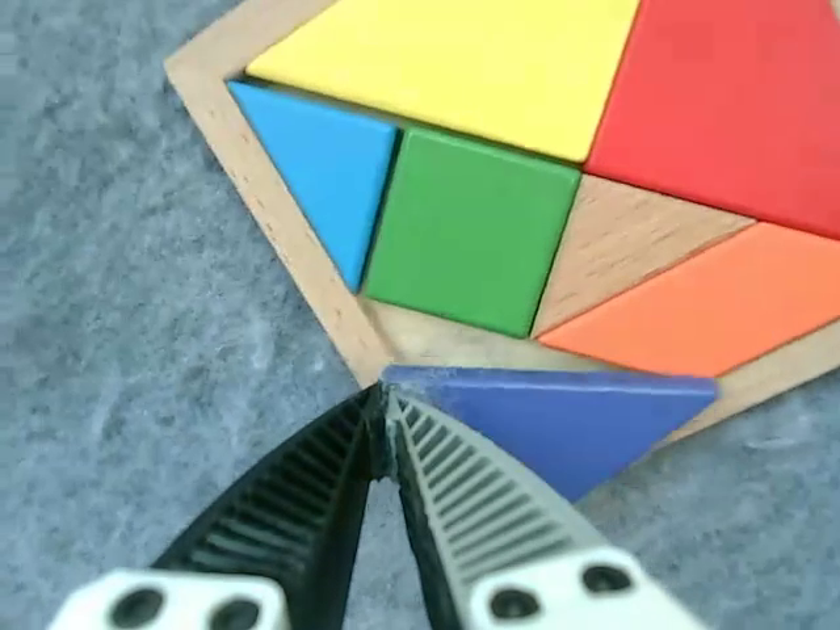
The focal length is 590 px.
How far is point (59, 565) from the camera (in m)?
0.159
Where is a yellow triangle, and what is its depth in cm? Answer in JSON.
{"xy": [486, 59], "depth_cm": 11.1}
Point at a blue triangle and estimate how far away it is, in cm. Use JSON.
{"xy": [322, 150], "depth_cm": 11.8}
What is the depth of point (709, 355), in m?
0.122
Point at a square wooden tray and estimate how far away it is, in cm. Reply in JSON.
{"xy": [282, 230], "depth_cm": 12.3}
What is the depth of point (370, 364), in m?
0.129
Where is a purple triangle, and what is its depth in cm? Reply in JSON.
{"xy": [565, 414], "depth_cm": 12.2}
